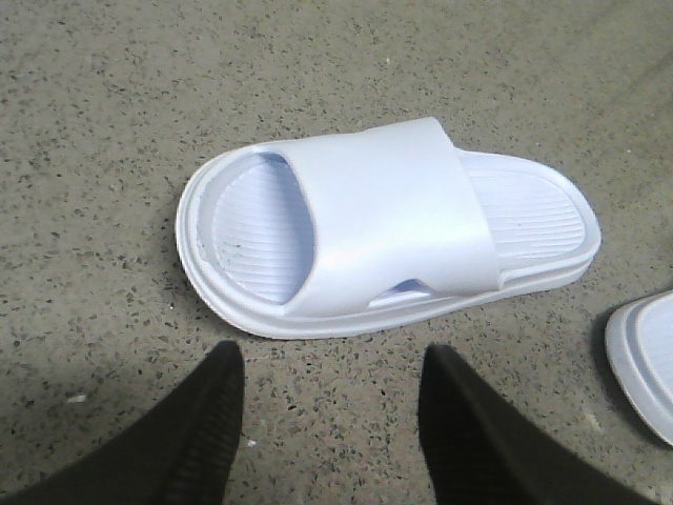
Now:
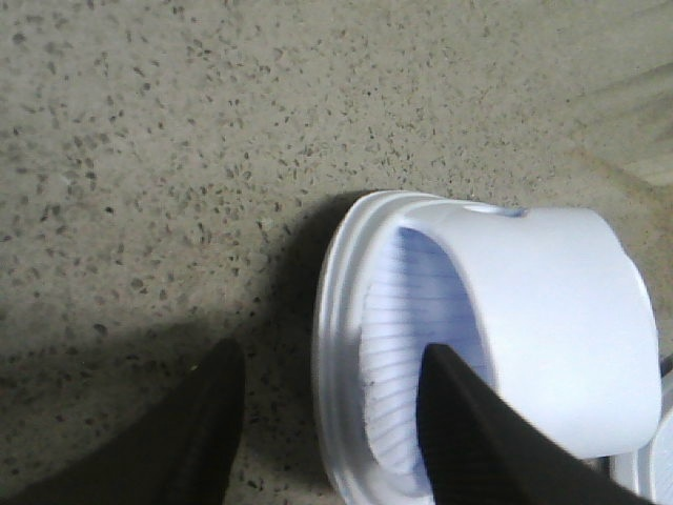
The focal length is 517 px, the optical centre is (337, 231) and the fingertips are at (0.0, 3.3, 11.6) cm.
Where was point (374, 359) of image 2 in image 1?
[242, 234]
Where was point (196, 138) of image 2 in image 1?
[115, 135]
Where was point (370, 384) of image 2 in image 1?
[235, 245]
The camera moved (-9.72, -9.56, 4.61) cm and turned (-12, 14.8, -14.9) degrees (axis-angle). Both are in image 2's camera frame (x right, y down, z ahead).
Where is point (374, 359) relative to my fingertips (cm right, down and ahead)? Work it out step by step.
In image 1: (242, 234)
Lens distortion: small
Corrected for the turn = (242, 234) rotated by (12, -14.8, 14.9) degrees = (108, 74)
Parallax in y = 74 - 359 = -285 px
Pixels from centre = 74 - 231 = -157 px
Depth = (focal length * move down - pixels from centre * move ahead) / parallax = (517 * (-9.56) - (-157) * 4.61) / (-285) = (-4942.52 - (-723.77)) / (-285) = -4218.75 / (-285) = 14.8 cm
Right of the camera = (x - centre x) * depth / focal length = (374 - 337) * 14.8 / 517 = 1.1 cm
Down from the camera = (y - centre y) * depth / focal length = (359 - 231) * 14.8 / 517 = 3.7 cm
From the fingertips = (right, down, depth) - fingertips = (1.1, 3.7, 14.8) - (0.0, 3.3, 11.6) = (1.1, 0.4, 3.2) cm
Between the fingers? no
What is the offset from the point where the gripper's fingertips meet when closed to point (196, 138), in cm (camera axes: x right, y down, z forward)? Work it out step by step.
In image 1: (115, 135)
Lens distortion: small
Corrected for the turn = (115, 135) rotated by (12, -14.8, 14.9) degrees = (-36, -100)
Parallax in y = -100 - 138 = -238 px
Pixels from centre = -100 - 231 = -331 px
Depth = (focal length * move down - pixels from centre * move ahead) / parallax = (517 * (-9.56) - (-331) * 4.61) / (-238) = (-4942.52 - (-1525.91)) / (-238) = -3416.61 / (-238) = 14.4 cm
Right of the camera = (x - centre x) * depth / focal length = (196 - 337) * 14.4 / 517 = -3.9 cm
Down from the camera = (y - centre y) * depth / focal length = (138 - 231) * 14.4 / 517 = -2.6 cm
From the fingertips = (right, down, depth) - fingertips = (-3.9, -2.6, 14.4) - (0.0, 3.3, 11.6) = (-3.9, -5.9, 2.8) cm
Between the fingers? no
